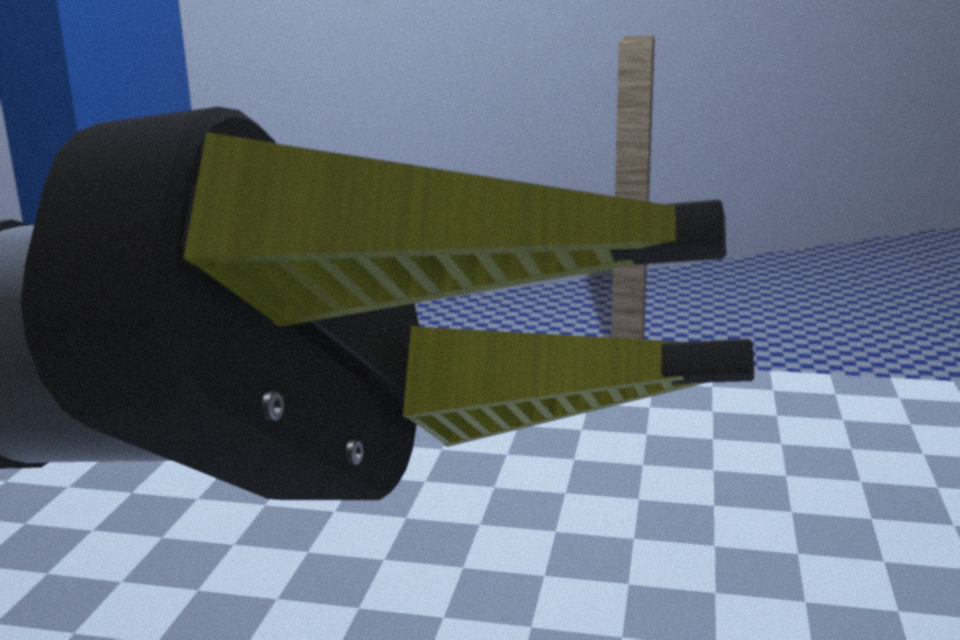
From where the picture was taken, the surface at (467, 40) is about 2.933 meters away.
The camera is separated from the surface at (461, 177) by 0.150 meters.
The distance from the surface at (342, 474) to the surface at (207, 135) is 0.079 meters.
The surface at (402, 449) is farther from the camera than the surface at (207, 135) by 0.081 meters.
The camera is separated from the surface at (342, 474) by 0.203 meters.
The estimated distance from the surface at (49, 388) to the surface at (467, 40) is 2.890 meters.
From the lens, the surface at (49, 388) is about 0.161 meters away.
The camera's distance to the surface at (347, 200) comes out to 0.148 meters.
